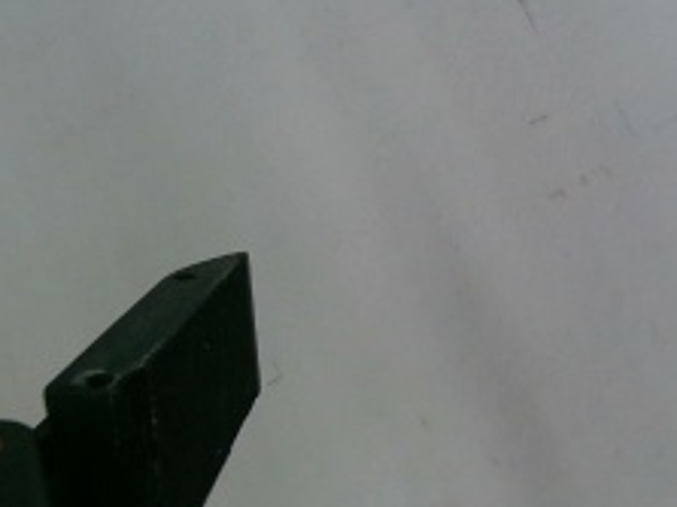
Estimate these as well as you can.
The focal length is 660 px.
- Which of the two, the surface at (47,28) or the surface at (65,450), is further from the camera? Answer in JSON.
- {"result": "surface at (47,28)"}
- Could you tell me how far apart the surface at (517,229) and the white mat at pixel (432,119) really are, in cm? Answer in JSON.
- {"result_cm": 4.9}
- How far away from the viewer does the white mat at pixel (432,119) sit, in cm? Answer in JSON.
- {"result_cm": 23.1}
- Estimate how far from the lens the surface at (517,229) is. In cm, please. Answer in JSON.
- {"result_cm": 22.3}
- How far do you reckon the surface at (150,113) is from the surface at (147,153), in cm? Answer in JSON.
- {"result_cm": 1.4}
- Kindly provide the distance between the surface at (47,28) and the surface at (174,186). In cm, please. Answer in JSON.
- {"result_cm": 7.5}
